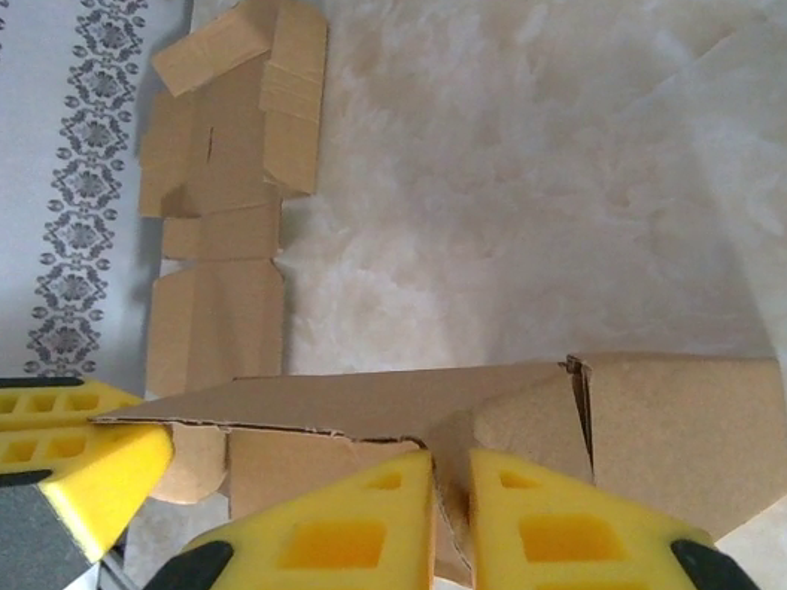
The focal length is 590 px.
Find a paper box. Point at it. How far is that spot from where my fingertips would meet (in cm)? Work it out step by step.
Where the fingertips would meet: at (454, 479), depth ≈ 9.3 cm
Paper box: at (233, 128), depth ≈ 57.9 cm
Ahead = object depth − fingertip depth = 57.9 − 9.3 = 48.6 cm
Right of the fingertips ≈ -21.6 cm
Down from the fingertips ≈ -16.3 cm
Distance = √(ahead² + right² + down²) = √(48.6² + (-21.6)² + (-16.3)²) = 55.6 cm
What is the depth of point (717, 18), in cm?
26.5
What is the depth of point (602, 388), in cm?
14.2
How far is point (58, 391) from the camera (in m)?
0.201
